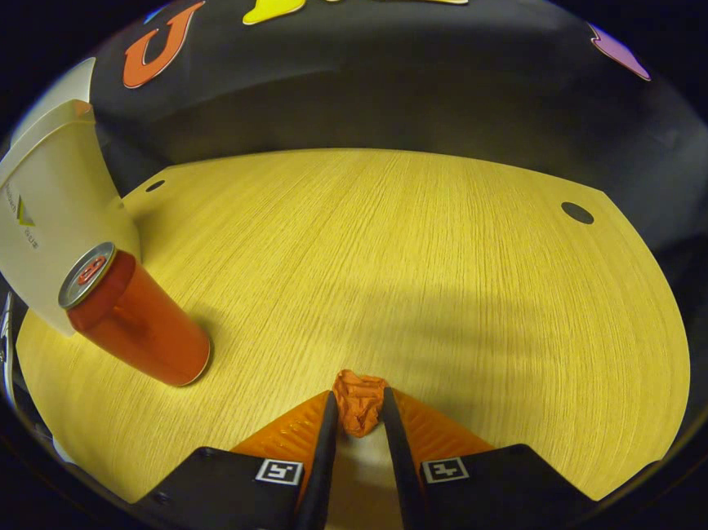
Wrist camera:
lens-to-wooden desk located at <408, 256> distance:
22 centimeters.
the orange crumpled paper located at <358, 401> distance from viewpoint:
12 centimeters.
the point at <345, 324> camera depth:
17 centimeters.
